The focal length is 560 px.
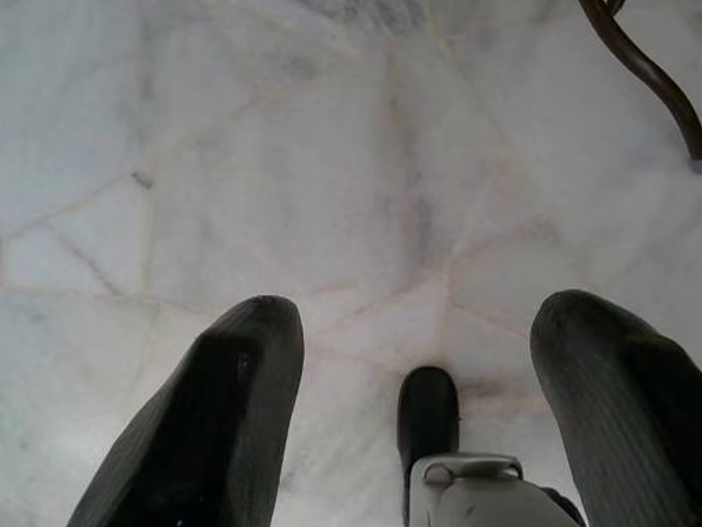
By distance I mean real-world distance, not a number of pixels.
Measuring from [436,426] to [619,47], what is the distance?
459mm

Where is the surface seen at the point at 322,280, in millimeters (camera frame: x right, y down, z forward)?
(-36, 22, 706)

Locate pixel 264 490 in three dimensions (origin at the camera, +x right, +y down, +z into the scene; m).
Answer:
(-0.011, 0.030, 0.073)

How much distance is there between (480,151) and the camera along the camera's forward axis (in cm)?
71.9

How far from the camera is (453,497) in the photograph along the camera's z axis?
0.34m

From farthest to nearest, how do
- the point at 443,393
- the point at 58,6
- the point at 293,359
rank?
the point at 58,6, the point at 443,393, the point at 293,359

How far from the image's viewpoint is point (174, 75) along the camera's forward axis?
785 millimetres

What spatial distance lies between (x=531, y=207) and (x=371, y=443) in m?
0.35

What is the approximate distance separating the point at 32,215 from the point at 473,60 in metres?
0.62

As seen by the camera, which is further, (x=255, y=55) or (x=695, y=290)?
(x=255, y=55)

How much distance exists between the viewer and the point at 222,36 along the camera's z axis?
2.587 ft

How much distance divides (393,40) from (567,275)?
386 millimetres

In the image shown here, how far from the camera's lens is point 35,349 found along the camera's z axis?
28.71 inches

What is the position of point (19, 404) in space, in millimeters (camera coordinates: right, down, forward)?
(-415, 178, 719)

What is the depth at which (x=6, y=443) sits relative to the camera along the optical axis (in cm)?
71.3

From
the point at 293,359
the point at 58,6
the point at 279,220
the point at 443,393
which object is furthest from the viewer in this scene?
the point at 58,6

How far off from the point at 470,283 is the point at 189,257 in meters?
0.36

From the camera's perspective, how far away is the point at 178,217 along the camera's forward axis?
741mm

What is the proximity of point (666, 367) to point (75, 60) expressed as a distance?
2.982 ft

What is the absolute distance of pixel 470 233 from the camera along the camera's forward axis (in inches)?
27.46

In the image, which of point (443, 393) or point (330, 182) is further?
point (330, 182)

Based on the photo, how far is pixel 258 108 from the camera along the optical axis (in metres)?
0.76

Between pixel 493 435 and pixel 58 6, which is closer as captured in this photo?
pixel 493 435
